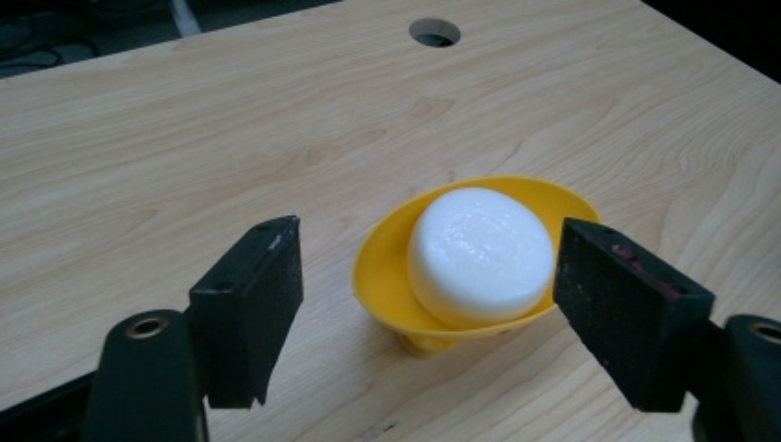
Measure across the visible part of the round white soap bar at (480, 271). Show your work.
True size ~ 6.4 cm
Edge pixels: (480, 188), (480, 325)
Apparent size = 325 - 188 = 137 px
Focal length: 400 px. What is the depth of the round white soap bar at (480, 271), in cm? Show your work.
Distance from the camera = focal length * true size / apparent size = 400 * 6.4 / 137 = 18.7 cm
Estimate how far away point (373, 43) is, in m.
0.360
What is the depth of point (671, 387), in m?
0.070
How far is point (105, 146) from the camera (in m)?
0.271
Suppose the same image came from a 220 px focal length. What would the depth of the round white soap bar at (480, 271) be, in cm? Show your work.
Distance from the camera = focal length * true size / apparent size = 220 * 6.4 / 137 = 10.3 cm
